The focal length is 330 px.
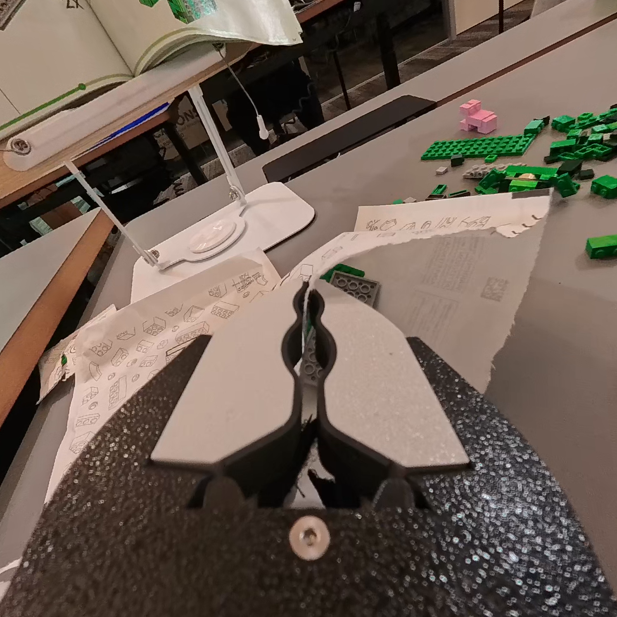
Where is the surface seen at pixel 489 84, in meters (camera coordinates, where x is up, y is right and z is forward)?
(0.290, 0.233, 0.433)

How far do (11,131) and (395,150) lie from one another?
365mm

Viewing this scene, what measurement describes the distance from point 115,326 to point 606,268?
1.190 ft

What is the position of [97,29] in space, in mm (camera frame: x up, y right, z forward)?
(220, -168, 262)

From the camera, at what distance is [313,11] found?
1332mm

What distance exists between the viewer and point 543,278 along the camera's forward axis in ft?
0.652

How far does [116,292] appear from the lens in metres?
0.412

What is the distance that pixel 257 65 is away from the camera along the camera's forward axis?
140.1 centimetres

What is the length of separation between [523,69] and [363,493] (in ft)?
1.821

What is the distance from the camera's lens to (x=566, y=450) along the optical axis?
0.138 m

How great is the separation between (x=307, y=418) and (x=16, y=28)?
341mm

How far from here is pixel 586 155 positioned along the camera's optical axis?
10.11 inches

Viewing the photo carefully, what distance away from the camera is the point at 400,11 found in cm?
335.3

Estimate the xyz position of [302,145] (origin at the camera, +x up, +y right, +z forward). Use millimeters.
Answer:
(268, -11, 546)

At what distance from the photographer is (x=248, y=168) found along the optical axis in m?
0.563

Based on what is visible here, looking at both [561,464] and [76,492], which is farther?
[561,464]

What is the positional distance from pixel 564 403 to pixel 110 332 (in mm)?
330

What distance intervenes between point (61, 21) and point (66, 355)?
28.1 centimetres

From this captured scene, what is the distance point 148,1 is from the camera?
0.250m
